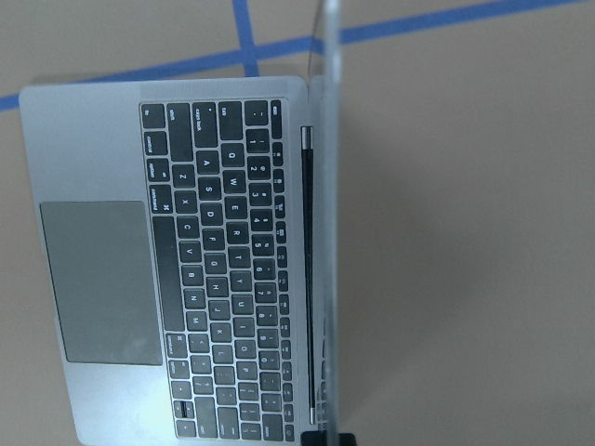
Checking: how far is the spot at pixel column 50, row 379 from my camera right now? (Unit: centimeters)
I'd say 36 cm.
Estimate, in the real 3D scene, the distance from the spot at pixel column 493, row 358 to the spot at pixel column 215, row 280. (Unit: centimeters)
~22 cm
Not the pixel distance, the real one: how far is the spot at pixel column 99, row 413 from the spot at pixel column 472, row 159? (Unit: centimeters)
Best guess: 35 cm.
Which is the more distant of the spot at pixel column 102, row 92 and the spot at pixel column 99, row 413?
The spot at pixel column 99, row 413 is the farther one.
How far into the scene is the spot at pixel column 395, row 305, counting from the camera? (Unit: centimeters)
About 33 cm from the camera.
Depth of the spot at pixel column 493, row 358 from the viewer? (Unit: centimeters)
Maybe 33 cm.
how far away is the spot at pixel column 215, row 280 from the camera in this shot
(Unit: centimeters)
Around 31 cm.
